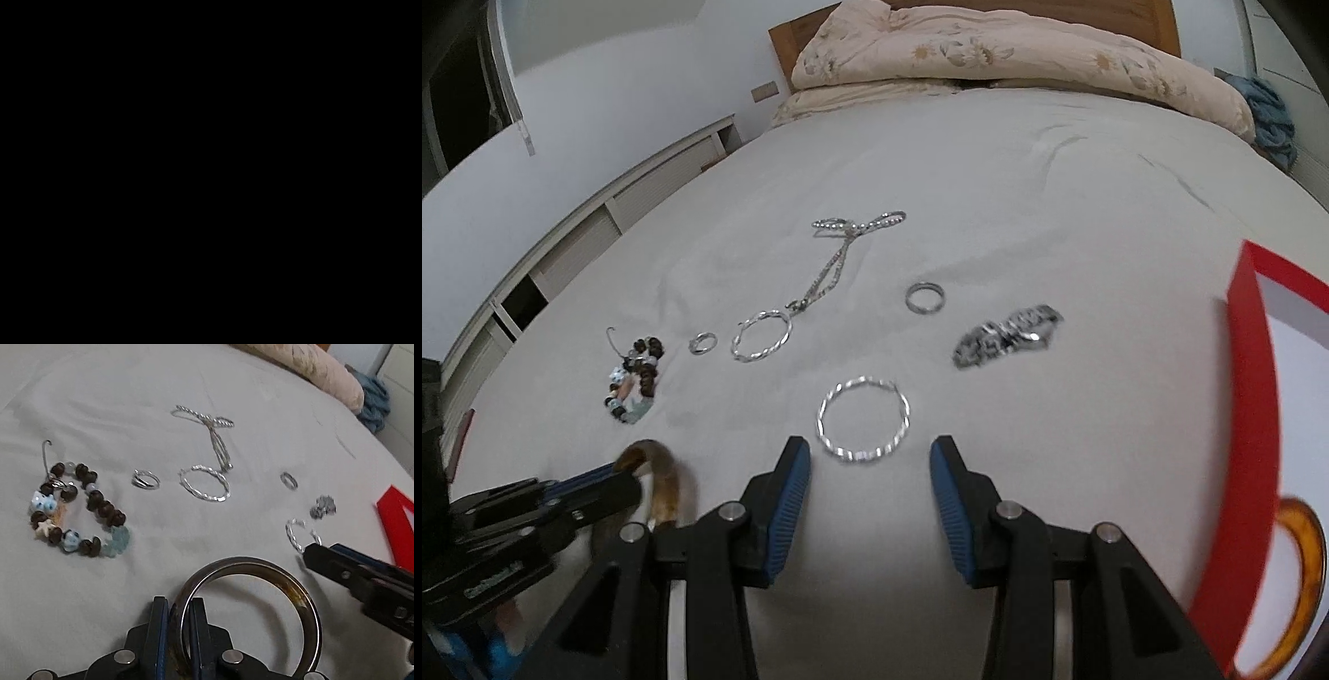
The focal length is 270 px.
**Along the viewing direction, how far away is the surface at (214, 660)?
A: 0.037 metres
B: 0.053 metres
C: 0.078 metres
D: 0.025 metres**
C

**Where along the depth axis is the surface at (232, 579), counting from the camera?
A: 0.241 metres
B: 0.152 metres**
B

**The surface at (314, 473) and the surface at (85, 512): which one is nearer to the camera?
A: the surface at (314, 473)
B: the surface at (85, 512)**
B

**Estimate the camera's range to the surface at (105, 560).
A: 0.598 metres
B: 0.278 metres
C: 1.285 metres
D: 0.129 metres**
D

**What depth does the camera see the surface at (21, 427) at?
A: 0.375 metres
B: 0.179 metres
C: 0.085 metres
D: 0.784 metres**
B

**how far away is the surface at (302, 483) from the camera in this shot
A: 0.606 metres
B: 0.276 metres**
B

